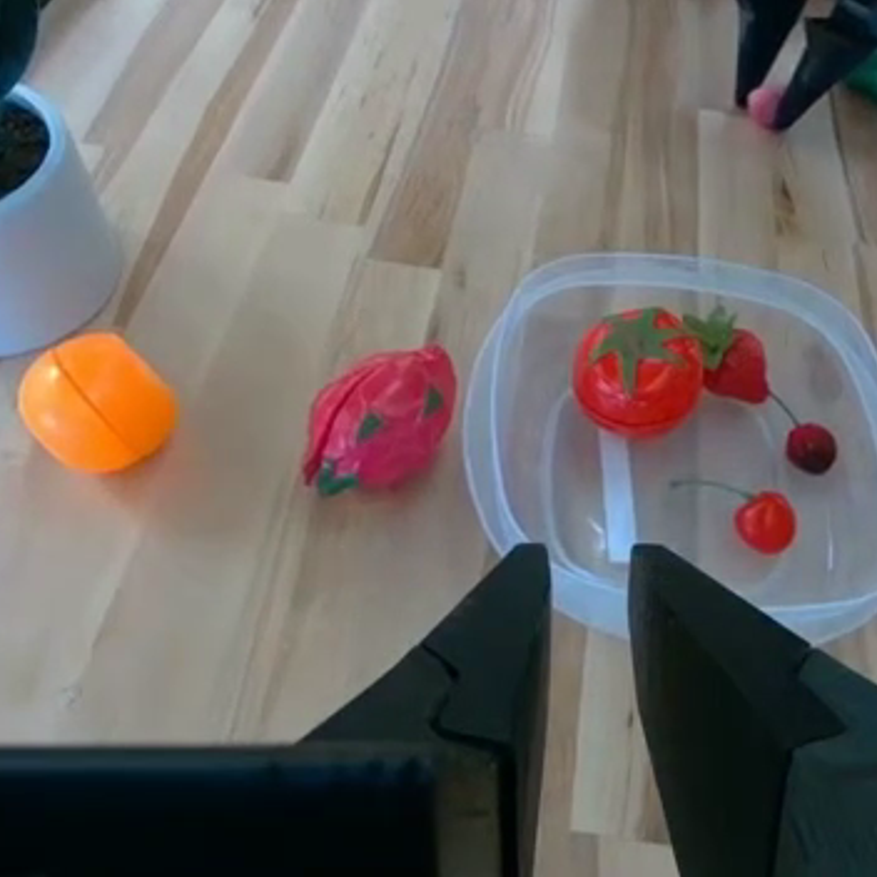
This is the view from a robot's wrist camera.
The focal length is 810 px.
Operator: If you swept your eyes up from the bottom edge of the picture, which of the tomato at (x=636, y=362) or the cherry at (x=763, y=516) would you come to first?
Robot: The cherry.
Operator: If a spotlight crossed the photo starting at the right edge, would it light the tomato at (x=636, y=362) after or before lighting the centre?
Robot: Before.
Operator: If the image were mistakenly rotated 180 degrees, which side of centre would the tomato at (x=636, y=362) land on, left or right?
Robot: Left.
Operator: Reading the picture upward from its lower edge, which comes last, the tomato at (x=636, y=362) or the cherry at (x=763, y=516)?
Robot: The tomato.
